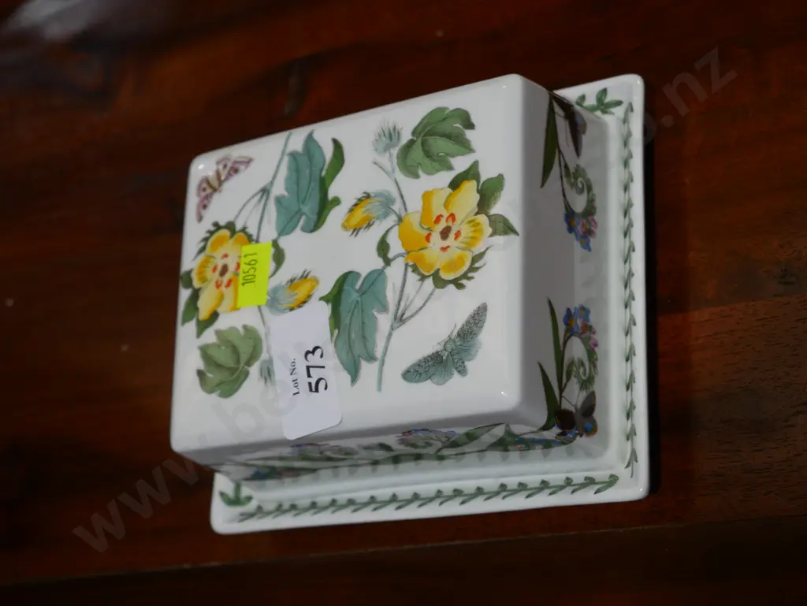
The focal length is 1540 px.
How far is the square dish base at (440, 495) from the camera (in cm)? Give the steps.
Edge pixels: (558, 89), (558, 505)
True size ≈ 16.8 cm
Size in pixels = 505 - 89 = 416 px
Distance = focal length * true size / size in pixels = 1540 * 16.8 / 416 = 62.2 cm
